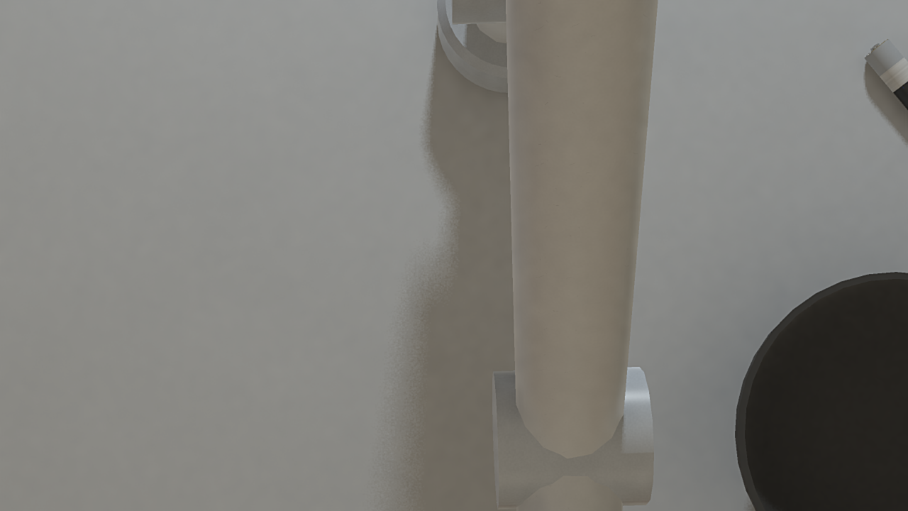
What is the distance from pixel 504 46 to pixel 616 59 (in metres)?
0.254

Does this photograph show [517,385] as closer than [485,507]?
Yes

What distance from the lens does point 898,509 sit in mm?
596

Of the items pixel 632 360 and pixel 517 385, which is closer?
pixel 517 385

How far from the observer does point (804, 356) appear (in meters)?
0.599

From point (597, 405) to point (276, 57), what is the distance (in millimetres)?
264

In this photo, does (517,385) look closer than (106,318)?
Yes

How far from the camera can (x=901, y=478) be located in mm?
600

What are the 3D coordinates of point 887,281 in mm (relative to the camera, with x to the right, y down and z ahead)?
(189, 11, 559)

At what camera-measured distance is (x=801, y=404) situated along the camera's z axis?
1.981 feet

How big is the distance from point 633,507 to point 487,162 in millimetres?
178

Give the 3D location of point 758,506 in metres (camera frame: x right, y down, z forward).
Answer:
(0.129, 0.106, 0.542)

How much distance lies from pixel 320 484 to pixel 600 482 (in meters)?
0.165

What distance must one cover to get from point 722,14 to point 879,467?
23.1 centimetres

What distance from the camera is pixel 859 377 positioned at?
0.606 meters

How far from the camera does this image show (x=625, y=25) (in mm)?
338

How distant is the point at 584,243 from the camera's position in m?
0.397

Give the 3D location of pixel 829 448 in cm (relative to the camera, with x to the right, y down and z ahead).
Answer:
(17.7, 9.1, 60.2)

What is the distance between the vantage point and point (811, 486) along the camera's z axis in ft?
1.963

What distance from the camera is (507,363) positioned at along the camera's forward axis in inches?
24.04

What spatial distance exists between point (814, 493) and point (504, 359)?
0.515ft
